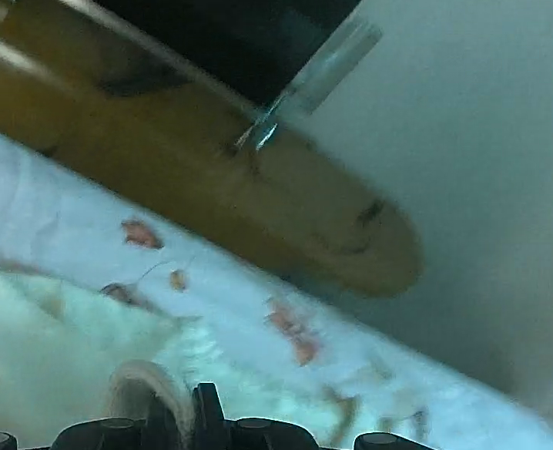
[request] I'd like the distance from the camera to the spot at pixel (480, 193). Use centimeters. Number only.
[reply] 128.3
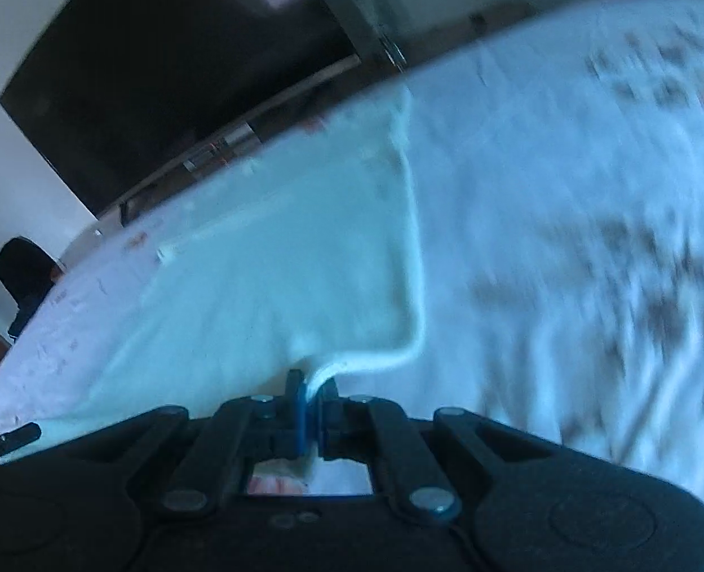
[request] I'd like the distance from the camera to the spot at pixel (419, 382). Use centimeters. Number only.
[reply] 21.4
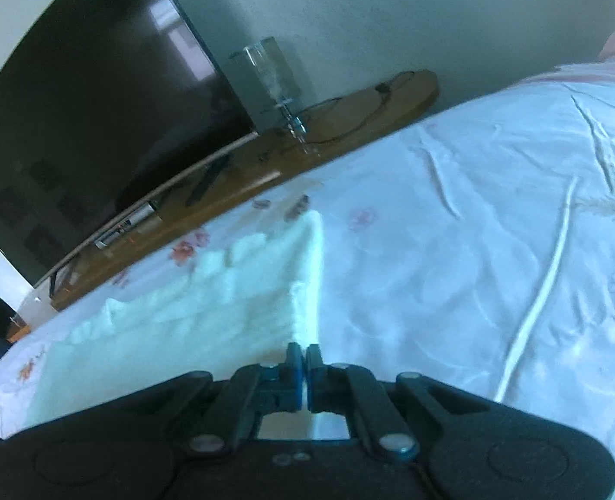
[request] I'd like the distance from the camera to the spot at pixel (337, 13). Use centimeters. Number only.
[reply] 76.4
